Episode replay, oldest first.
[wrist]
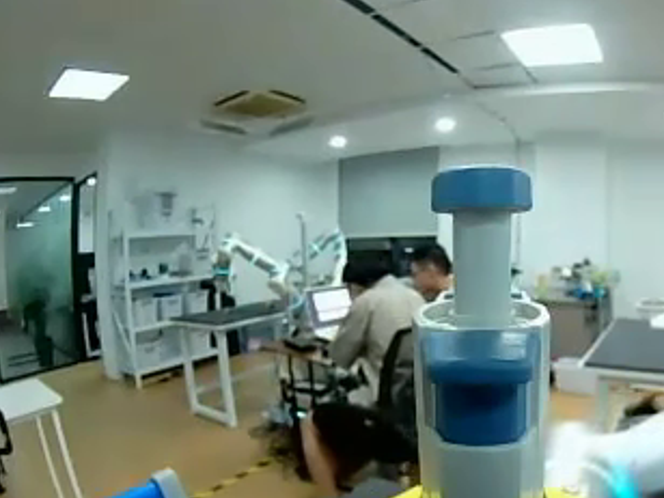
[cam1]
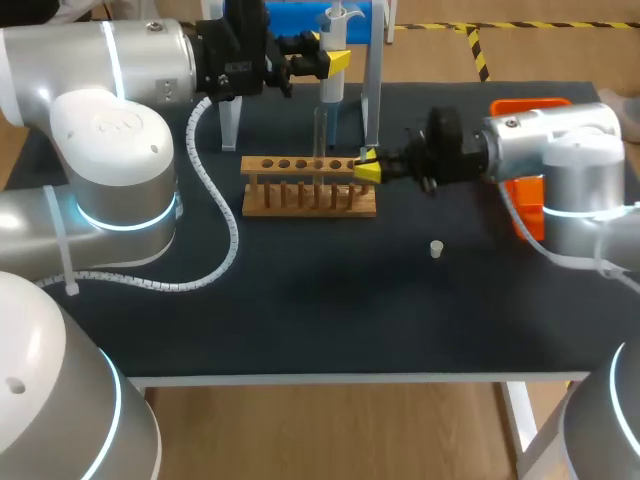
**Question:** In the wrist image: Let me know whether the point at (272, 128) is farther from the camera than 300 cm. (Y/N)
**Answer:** Y

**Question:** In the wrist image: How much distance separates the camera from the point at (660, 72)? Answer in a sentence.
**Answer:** The point at (660, 72) lies at roughly 270 cm from the camera.

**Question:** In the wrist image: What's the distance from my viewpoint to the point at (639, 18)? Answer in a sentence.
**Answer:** The point at (639, 18) is at a depth of 204 cm.

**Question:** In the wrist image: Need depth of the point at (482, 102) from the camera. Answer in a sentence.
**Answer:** The depth of the point at (482, 102) is 387 cm.

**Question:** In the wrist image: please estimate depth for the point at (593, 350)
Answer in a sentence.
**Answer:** By my estimate, the point at (593, 350) is 170 cm from the camera.

